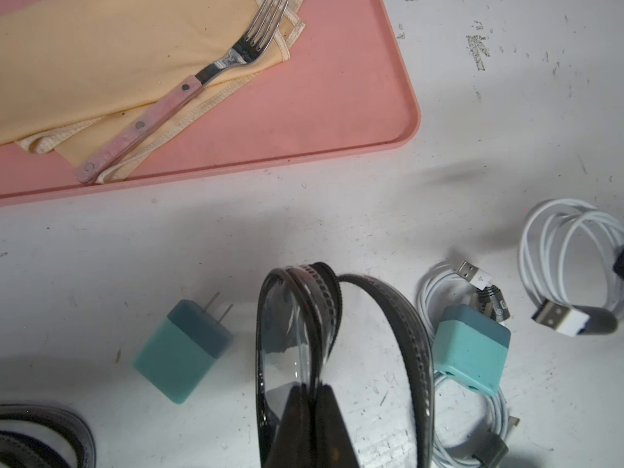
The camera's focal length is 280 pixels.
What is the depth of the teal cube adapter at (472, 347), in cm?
18.7
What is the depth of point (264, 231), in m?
0.22
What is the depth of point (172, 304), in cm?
19.9
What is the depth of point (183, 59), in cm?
23.5
